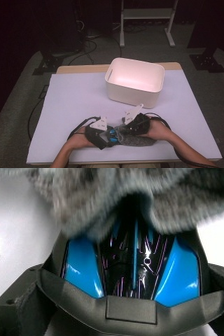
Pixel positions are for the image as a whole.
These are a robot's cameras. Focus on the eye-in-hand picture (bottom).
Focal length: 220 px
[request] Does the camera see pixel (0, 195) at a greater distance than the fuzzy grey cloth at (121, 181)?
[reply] yes
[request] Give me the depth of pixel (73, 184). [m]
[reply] ~0.085 m
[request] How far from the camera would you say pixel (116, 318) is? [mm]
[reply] ~64 mm
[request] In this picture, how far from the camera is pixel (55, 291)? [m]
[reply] ~0.072 m
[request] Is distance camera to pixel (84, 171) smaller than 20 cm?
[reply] yes
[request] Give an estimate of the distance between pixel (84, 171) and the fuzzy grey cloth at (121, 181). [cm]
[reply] ~1.5 cm
